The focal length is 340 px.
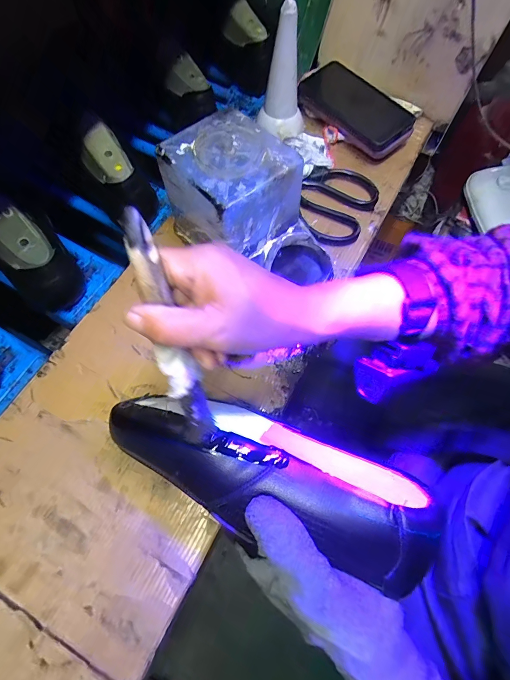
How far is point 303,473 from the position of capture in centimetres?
23.2

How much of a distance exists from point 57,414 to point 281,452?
0.765ft

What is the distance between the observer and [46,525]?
297 millimetres

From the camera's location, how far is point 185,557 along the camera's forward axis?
28.4 cm

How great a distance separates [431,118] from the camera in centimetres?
50.6

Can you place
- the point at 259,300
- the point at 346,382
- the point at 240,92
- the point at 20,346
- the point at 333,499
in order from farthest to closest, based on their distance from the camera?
the point at 240,92
the point at 346,382
the point at 20,346
the point at 333,499
the point at 259,300

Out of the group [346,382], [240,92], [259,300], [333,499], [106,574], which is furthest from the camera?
[240,92]

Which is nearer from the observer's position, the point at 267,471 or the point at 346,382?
the point at 267,471

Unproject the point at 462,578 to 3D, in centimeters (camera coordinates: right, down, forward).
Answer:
(18.0, 20.7, 29.1)

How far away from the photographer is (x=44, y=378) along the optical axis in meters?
0.35

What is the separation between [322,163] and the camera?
442 mm

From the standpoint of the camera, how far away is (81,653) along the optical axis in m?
0.26

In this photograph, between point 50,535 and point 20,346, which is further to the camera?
point 20,346

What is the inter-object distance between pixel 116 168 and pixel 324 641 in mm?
467

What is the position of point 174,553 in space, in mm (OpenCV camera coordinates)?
(-69, 182, 285)

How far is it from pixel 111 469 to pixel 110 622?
116 mm

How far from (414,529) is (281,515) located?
0.08 meters

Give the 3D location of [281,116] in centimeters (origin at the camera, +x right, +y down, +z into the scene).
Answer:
(3.5, -29.3, 43.9)

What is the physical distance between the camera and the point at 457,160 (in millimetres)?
1009

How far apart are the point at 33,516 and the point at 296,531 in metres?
0.24

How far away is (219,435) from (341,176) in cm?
38.1

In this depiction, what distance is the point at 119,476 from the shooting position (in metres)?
0.31

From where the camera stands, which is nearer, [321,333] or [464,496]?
[321,333]
